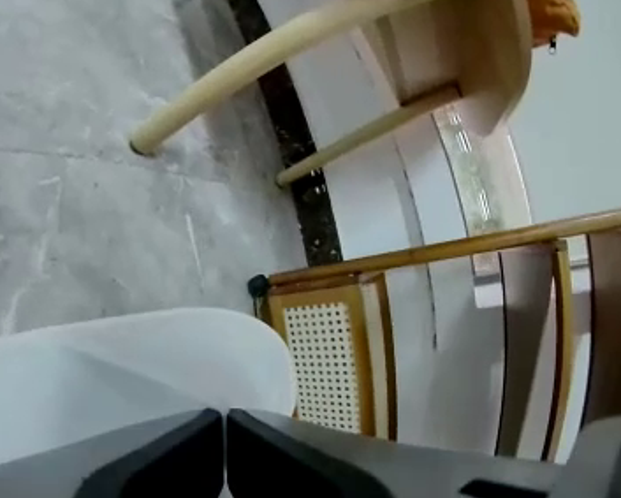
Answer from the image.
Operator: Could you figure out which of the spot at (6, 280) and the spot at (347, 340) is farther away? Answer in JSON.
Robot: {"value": "spot at (347, 340)"}
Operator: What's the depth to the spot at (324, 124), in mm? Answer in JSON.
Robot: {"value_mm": 693}
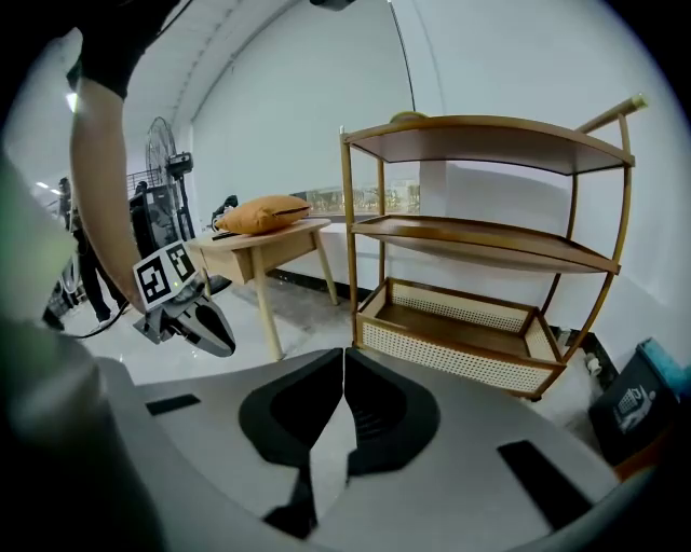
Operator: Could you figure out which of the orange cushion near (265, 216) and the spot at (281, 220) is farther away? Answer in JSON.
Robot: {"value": "spot at (281, 220)"}
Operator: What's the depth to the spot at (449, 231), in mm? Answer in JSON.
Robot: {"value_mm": 276}
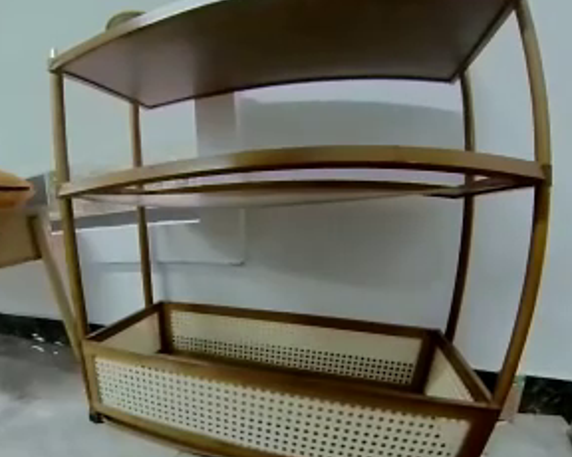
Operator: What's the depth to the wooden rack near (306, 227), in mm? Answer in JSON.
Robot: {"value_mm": 671}
